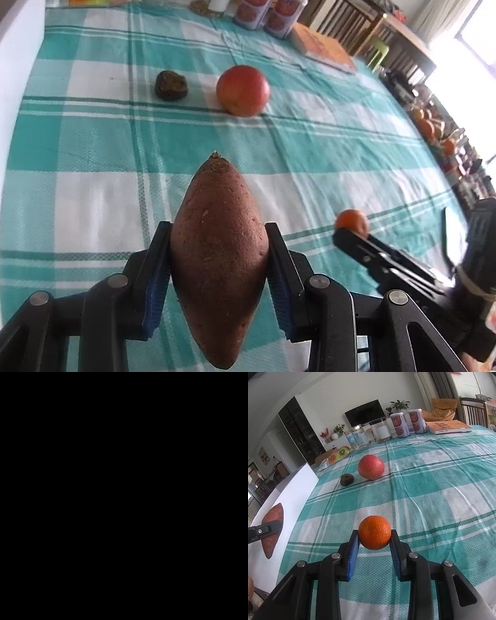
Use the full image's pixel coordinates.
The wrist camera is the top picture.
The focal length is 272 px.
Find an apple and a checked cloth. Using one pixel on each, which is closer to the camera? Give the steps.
Apple: at (242, 90), depth: about 30.9 cm
Checked cloth: at (307, 140), depth: about 38.3 cm
Depths: 30.9 < 38.3
Closer to the camera: apple
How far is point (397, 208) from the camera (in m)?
0.377
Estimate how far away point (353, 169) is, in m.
0.387
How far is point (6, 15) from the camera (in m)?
0.167
